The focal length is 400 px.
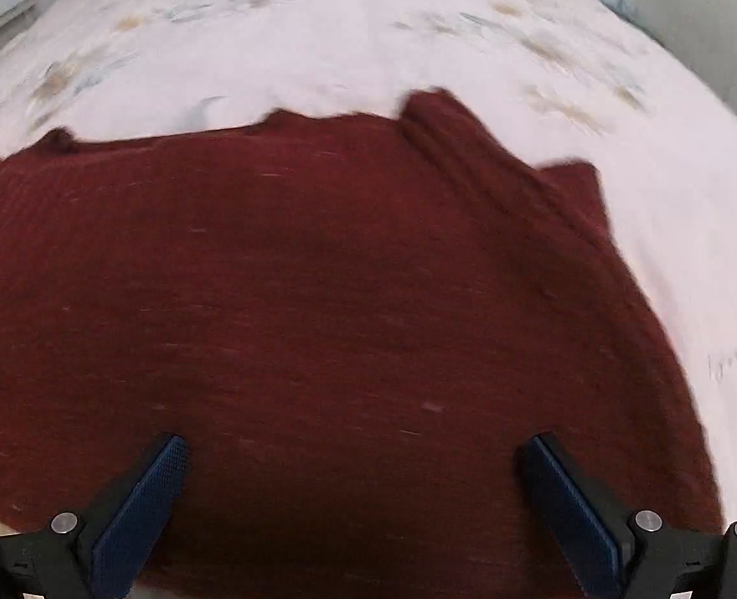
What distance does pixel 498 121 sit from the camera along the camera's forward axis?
0.770ft

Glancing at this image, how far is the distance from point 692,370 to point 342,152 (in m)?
0.199

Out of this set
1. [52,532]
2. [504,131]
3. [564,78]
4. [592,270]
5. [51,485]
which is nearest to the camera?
[52,532]

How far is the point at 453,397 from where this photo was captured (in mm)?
117

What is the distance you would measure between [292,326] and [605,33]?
2.332 ft

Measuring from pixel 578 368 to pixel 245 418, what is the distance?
4.35 inches

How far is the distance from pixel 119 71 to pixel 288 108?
22.8 centimetres

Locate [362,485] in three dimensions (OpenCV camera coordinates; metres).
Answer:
(-0.002, 0.052, 0.102)

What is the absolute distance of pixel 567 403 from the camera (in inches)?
4.57

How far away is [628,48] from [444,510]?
2.339ft

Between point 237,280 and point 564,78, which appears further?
point 564,78

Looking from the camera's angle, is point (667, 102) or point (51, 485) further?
point (667, 102)

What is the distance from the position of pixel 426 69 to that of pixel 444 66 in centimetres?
1.9

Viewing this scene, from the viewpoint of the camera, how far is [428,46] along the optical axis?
30.6 centimetres

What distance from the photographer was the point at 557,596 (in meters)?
0.088

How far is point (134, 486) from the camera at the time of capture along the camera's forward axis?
0.246 feet

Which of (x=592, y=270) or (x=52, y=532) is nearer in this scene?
(x=52, y=532)

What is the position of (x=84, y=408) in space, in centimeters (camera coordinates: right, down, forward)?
(-9.9, 3.7, 10.9)

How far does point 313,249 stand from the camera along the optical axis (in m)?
0.143

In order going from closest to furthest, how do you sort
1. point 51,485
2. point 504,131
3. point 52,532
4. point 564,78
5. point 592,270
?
point 52,532 < point 51,485 < point 592,270 < point 504,131 < point 564,78

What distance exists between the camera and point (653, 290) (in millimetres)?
166

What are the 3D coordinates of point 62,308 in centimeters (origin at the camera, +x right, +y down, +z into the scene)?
(-12.5, 0.2, 12.8)

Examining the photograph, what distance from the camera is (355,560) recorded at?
9.2 cm
